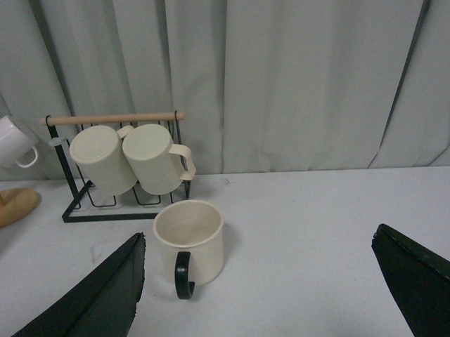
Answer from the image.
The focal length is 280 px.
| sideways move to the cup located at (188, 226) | Left: 68 mm |
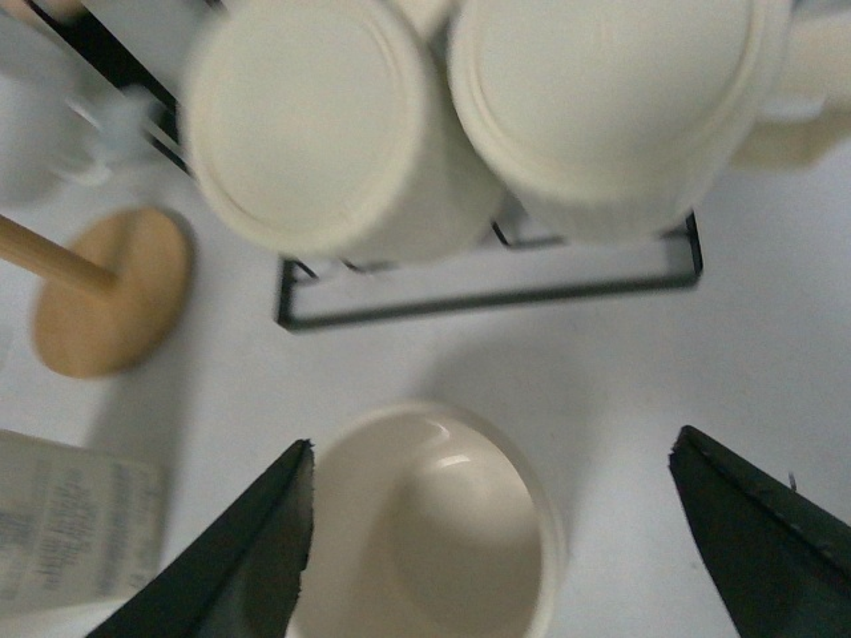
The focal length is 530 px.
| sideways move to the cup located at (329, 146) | Left: 33 mm |
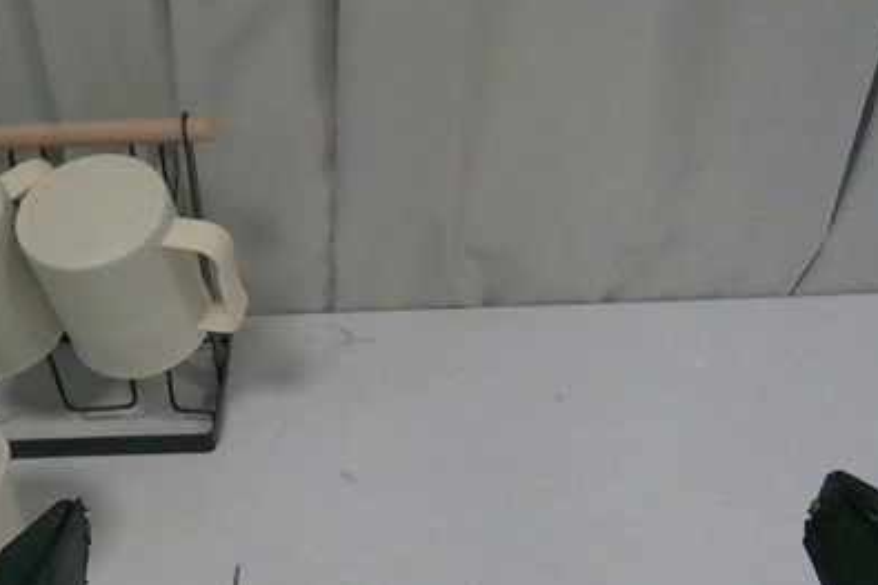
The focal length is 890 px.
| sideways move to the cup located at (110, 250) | Left: 116 mm |
